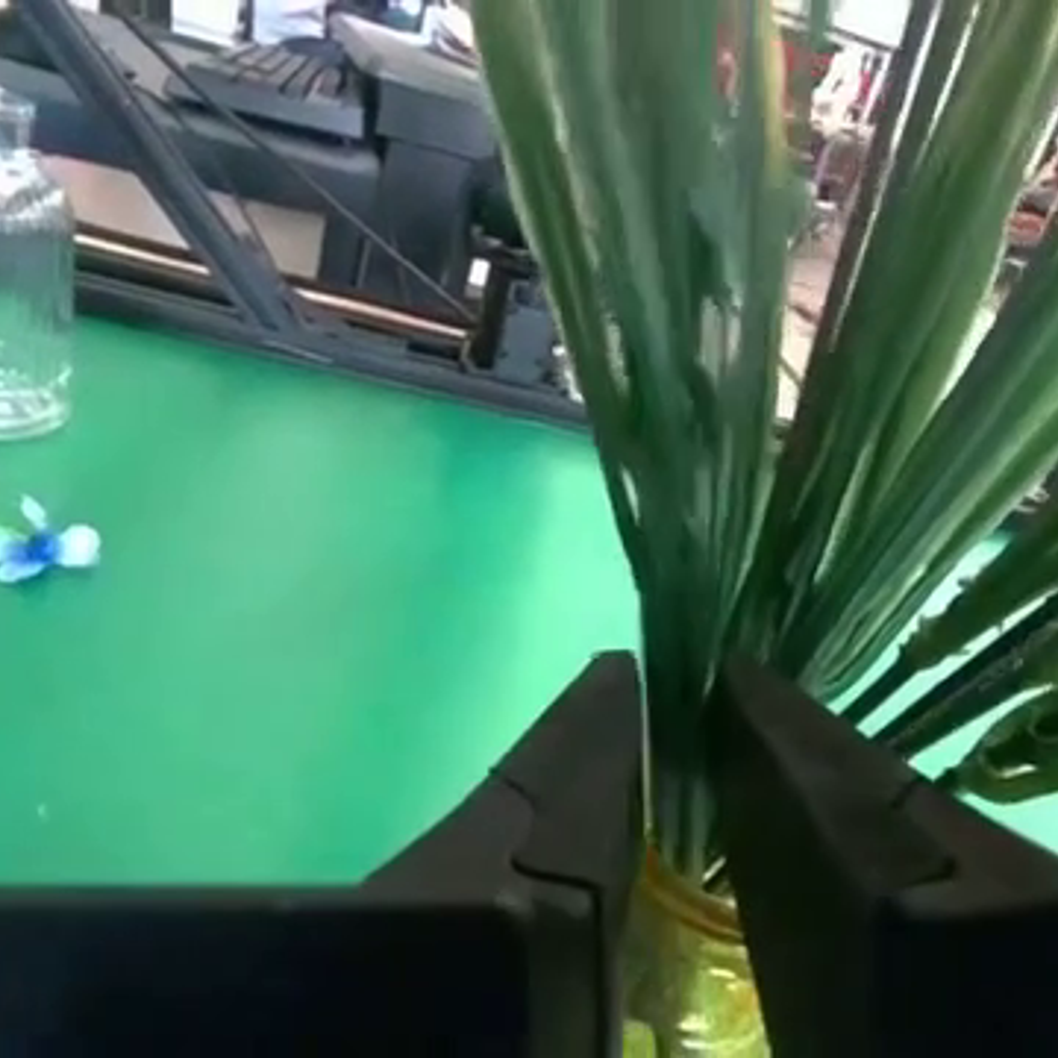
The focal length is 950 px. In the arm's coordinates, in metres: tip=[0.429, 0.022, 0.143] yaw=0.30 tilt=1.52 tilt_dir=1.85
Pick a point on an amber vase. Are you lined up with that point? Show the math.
Amber vase: pixel (689, 997)
Where the gripper would land if it went straight down: (681, 696)
Error right in the picture ≈ 0.010 m
Error up in the picture ≈ -0.011 m
Picture right, in the arm's axes = (cos(yaw), sin(yaw)) = (cos(0.30), sin(0.30)) = (0.955, 0.296)
Picture up, in the arm's axes = (-sin(yaw), cos(yaw)) = (-0.296, 0.955)
Move = error right × picture right + error up × picture up = 0.010 × (0.955, 0.296) + (-0.011) × (-0.296, 0.955) = (0.013, -0.008) m
New position = tip + move = (0.429, 0.022) + (0.013, -0.008) = (0.442, 0.014) m
Length of the move = √(0.013² + (-0.008)²) = 0.015 m
Lined up (within 0.02 m)? 0.015 < 0.02, so yes
